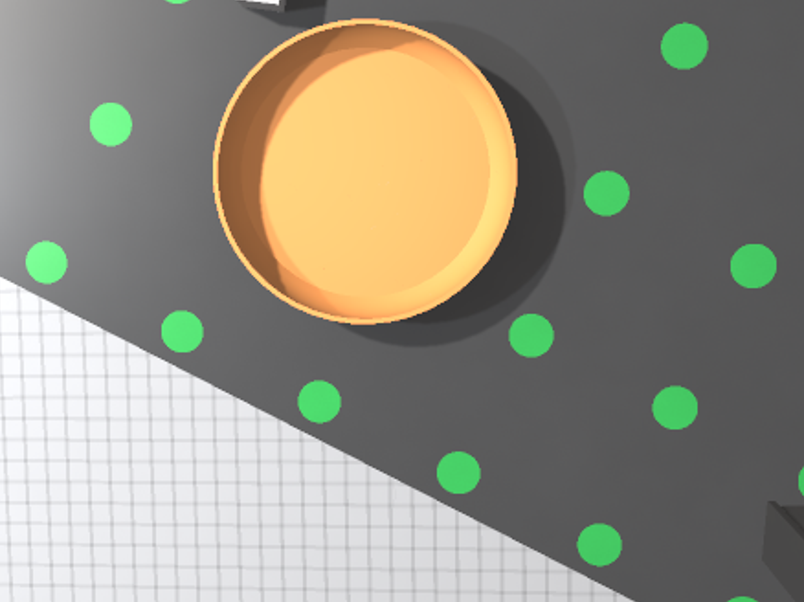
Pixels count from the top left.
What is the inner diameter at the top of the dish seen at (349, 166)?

around 4.1 inches

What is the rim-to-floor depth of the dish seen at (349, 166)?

around 0.6 inches

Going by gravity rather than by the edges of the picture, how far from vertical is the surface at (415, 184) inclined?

around 90 degrees

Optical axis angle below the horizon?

around 82 degrees

